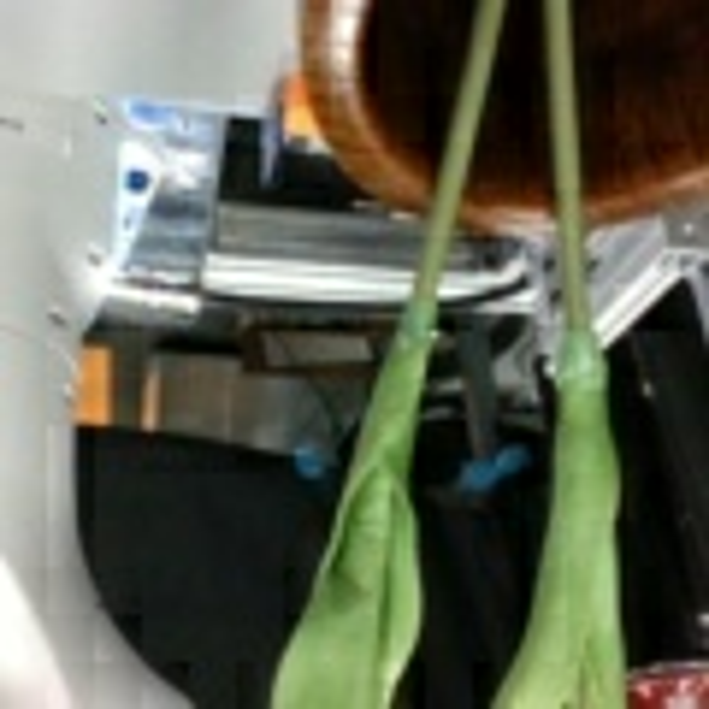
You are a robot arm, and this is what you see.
Between pixel (192,274) and the red flower seen at (670,688), the more distant from the lens is the red flower seen at (670,688).
As far as I can tell, pixel (239,611) is 1.15 metres from the camera.
In camera coordinates, pixel (339,392) has a depth of 2.36 metres.
The straight-line distance between pixel (192,274) and the red flower seen at (670,688) is 1.35 metres.
The z-distance from the camera to pixel (44,280) is 0.42 metres.
The depth of pixel (505,658) is 1.23 metres.
Pixel (499,440) lies at roughly 1.34 metres from the camera.
